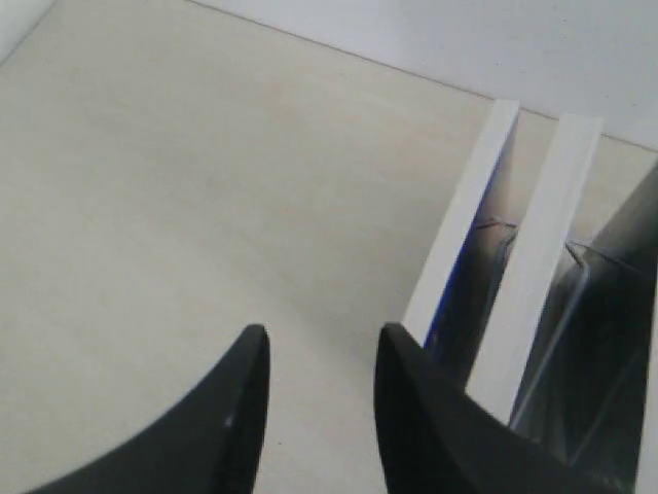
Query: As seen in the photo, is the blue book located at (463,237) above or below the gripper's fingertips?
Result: above
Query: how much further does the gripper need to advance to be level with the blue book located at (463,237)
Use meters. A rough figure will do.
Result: 0.10 m
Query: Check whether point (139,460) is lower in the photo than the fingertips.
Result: yes
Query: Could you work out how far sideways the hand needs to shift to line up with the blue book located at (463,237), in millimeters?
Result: right 61 mm
